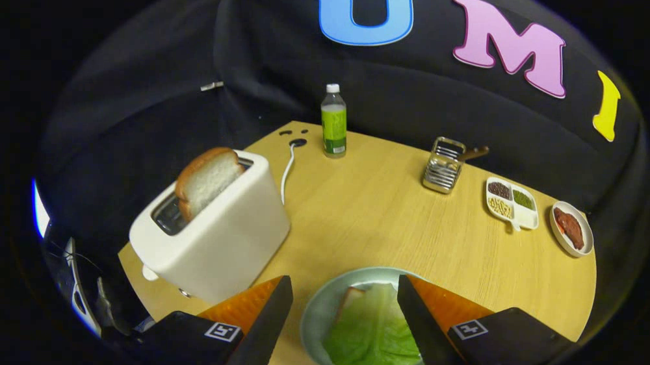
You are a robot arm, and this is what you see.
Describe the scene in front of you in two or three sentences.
A light wooden table stands against a black cloth backdrop with colorful letters on it. On the table are a white toaster holding a slice of bread, a bottle with a green label, a metal rack, a divided dish of small foods and a small bowl with something reddish-brown in it. Close to your gripper is a pale green plate with a leafy green on top of what looks like bread.
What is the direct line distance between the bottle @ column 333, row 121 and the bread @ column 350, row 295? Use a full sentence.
In the real scene, the bottle @ column 333, row 121 and the bread @ column 350, row 295 are separated by 0.419 meters, point to point.
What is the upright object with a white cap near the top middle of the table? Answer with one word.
Bottle
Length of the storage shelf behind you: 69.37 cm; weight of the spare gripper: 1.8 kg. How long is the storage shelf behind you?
69.37 cm
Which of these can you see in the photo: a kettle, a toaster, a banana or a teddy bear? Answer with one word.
Toaster
